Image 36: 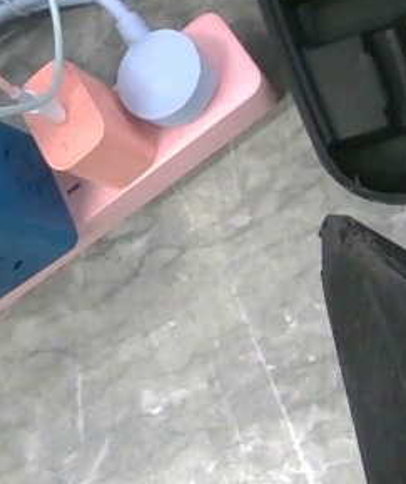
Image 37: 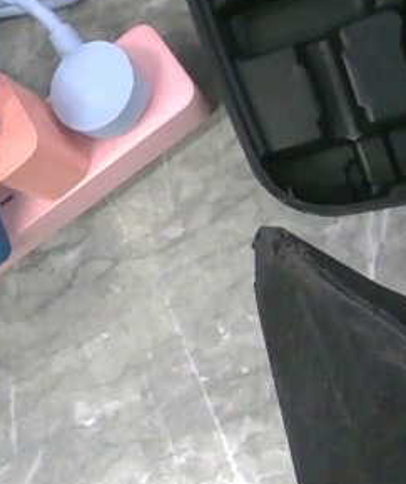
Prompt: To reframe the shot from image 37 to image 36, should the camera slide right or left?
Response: left

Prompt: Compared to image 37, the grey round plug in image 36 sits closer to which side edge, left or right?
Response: right

